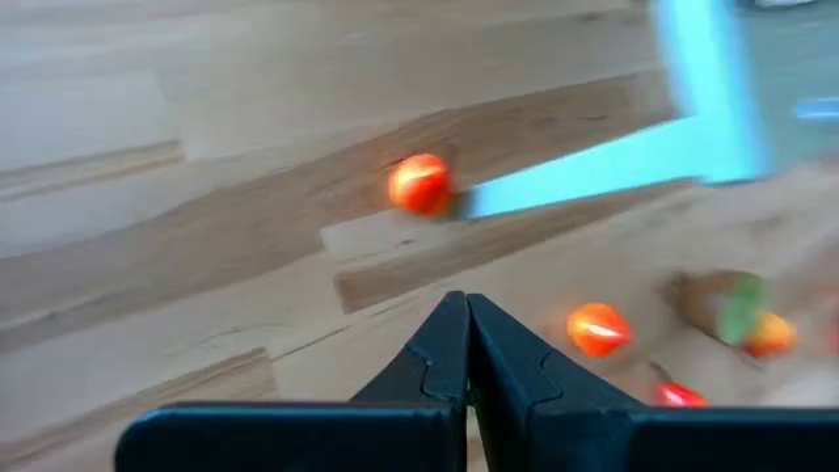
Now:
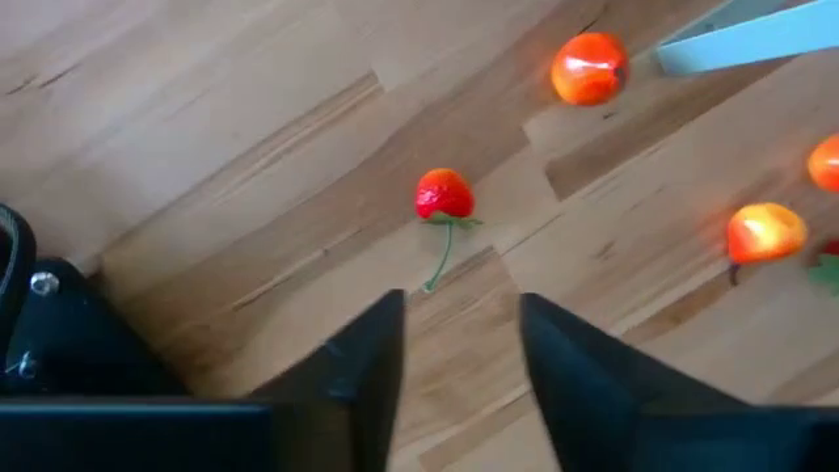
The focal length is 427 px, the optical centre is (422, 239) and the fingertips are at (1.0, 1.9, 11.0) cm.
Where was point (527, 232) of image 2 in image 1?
[306, 340]
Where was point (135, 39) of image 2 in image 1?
out of view
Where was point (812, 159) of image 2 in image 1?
[574, 321]
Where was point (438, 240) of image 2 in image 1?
[201, 329]
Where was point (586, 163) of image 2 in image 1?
[377, 282]
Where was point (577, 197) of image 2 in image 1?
[364, 314]
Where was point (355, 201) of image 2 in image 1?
[112, 264]
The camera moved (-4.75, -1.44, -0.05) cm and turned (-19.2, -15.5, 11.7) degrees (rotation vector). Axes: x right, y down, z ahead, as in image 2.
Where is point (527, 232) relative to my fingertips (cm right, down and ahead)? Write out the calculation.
Match in image 1: (306, 340)
Lens distortion: small
With the camera's turn undone = (306, 340) rotated by (19.2, 15.5, -11.7) degrees = (433, 203)
Parallax in x = 433 - 527 = -94 px
Pixels from centre = 433 - 422 = 11 px
Depth = (focal length × move right - pixels from centre × move ahead) / parallax = (427 × (-4.75) - 11 × (-0.05)) / (-94) = (-2028.25 - (-0.55)) / (-94) = -2027.7 / (-94) = 21.6 cm
Right of the camera = (x - centre x) × depth / focal length = (527 - 422) × 21.6 / 427 = 5.3 cm
Down from the camera = (y - centre y) × depth / focal length = (232 - 239) × 21.6 / 427 = -0.4 cm
From the fingertips = (right, down, depth) - fingertips = (5.3, -0.4, 21.6) - (1.0, 1.9, 11.0) = (4.3, -2.3, 10.6) cm
Between the fingers? no
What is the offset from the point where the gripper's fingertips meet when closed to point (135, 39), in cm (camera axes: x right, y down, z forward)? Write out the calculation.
Match in image 1: out of view, so can't triangulate
Depth by eye ≈ 17.0 cm
Right of the camera ≈ -11.6 cm
Down from the camera ≈ -8.1 cm
From the fingertips = (right, down, depth) - fingertips = (-11.6, -8.1, 17.0) - (1.0, 1.9, 11.0) = (-12.6, -10.0, 6.0) cm
Between the fingers? no
